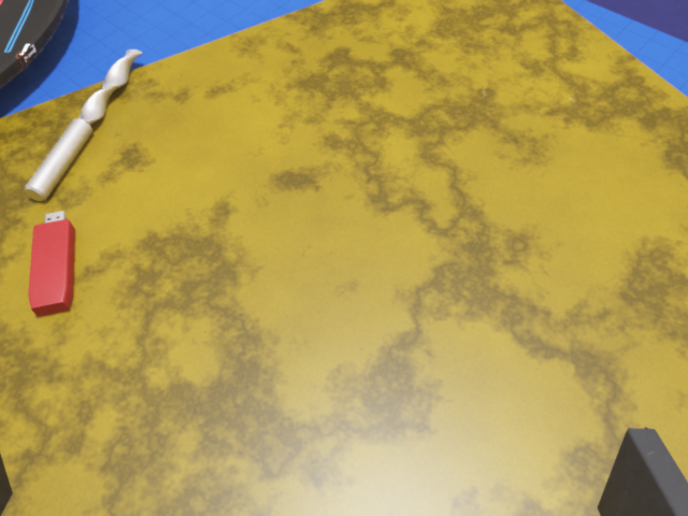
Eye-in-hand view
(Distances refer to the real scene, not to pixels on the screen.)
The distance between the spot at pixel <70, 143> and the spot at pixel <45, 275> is 7 cm.
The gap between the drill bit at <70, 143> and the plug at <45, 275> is 1 cm.
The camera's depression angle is 56°.
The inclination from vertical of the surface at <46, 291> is 86°.
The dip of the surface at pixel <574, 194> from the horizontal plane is 0°.
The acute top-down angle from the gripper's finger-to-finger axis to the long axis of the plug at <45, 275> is 77°.
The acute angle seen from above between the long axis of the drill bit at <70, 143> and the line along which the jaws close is 75°.
